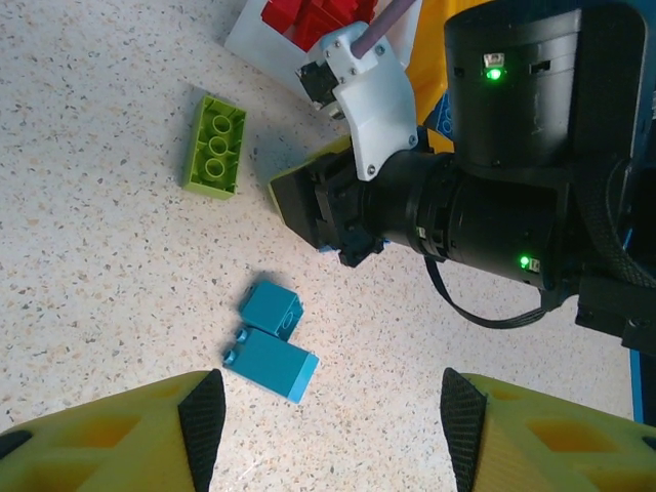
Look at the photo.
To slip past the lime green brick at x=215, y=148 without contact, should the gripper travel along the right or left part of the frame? Right
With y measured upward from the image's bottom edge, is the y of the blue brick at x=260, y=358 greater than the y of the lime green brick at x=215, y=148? No
